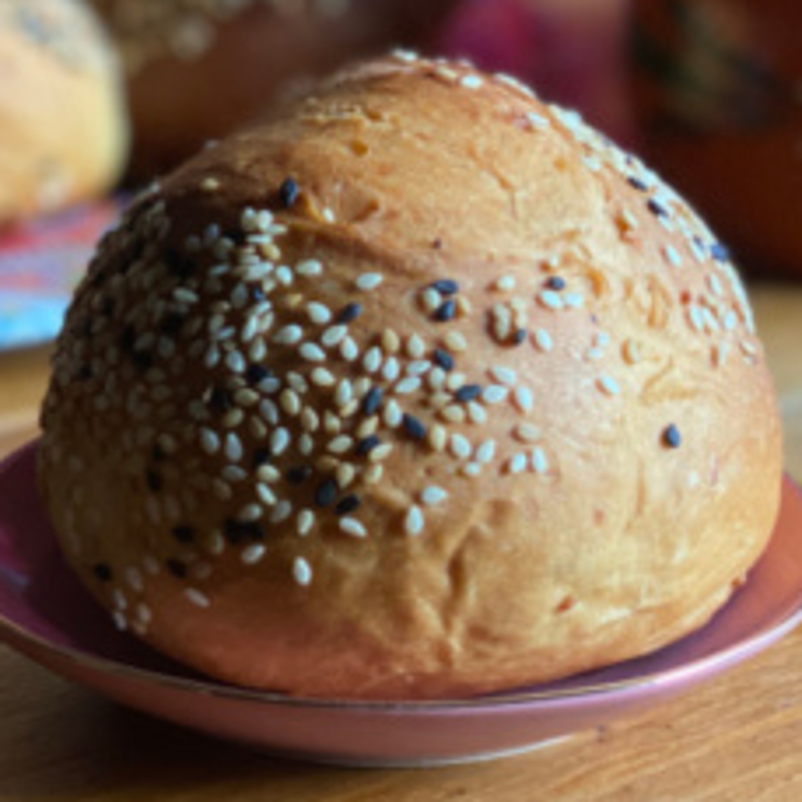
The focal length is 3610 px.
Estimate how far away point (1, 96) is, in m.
0.627
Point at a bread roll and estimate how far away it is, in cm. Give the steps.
Location: (411, 401)
Edge pixels: (47, 415), (768, 386)
Size in the image = √((768 - 47)² + (415 - 386)²) = 722 px
Physical size ≈ 9.4 cm
Distance = focal length · physical size / size in the image = 3610 · 9.4 / 722 = 47.0 cm
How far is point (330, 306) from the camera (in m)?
0.471
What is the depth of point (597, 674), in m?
0.474
